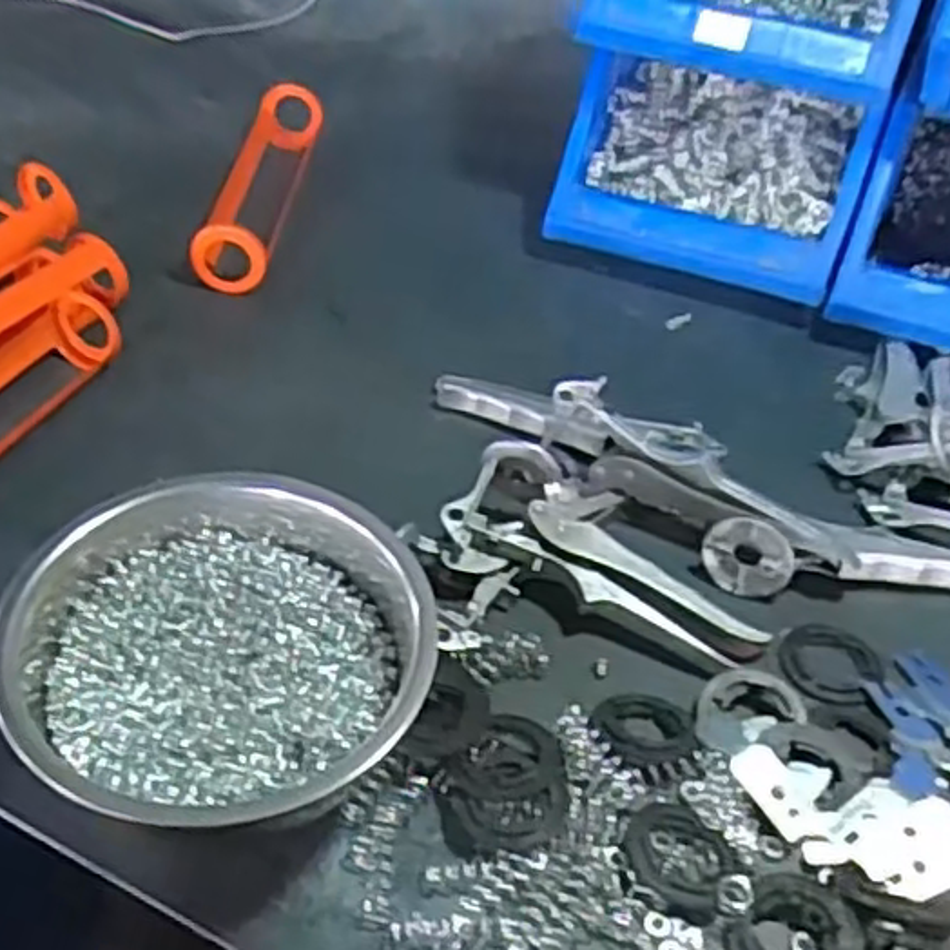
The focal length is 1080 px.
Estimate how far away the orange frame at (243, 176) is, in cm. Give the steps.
Edges: (296, 82), (213, 291)
Actual span ≈ 17.8 cm
Span in pixels = √((296 − 213)² + (291 − 82)²) = 225 px
Depth = focal length × actual span / span in pixels = 1080 × 17.8 / 225 = 85.4 cm
